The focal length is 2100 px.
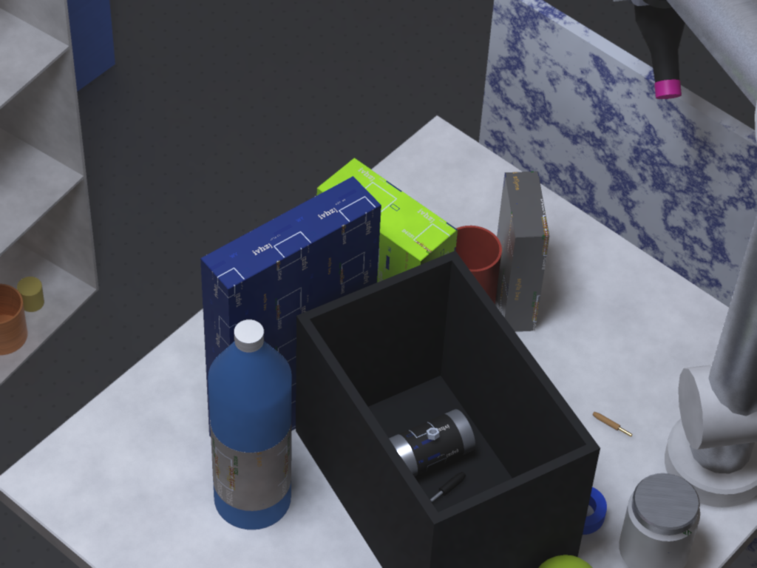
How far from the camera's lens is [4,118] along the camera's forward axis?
3323 millimetres

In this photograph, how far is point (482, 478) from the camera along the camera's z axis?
94.97 inches

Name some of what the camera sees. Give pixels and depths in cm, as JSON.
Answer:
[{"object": "plug", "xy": [610, 423], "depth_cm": 246.2}, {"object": "box", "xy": [522, 249], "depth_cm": 242.7}]

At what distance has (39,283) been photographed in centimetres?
346.1

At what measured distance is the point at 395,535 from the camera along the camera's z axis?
88.57 inches

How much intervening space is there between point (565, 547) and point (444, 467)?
184mm

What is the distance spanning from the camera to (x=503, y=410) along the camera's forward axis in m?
2.36

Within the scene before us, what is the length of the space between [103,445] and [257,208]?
1264 millimetres

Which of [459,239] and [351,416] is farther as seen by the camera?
[459,239]

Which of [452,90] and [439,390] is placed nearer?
[439,390]

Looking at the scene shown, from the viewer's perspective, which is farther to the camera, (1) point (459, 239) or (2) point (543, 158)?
(2) point (543, 158)

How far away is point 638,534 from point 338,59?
1772 mm

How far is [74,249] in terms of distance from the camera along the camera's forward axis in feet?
11.38

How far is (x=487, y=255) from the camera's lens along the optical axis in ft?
8.37

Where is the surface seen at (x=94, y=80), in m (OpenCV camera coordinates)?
(-0.518, -0.371, 3.824)

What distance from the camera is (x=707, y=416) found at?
2292 mm

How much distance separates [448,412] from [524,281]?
0.18m

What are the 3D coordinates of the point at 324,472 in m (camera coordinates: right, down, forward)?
(-0.062, 0.216, 2.404)
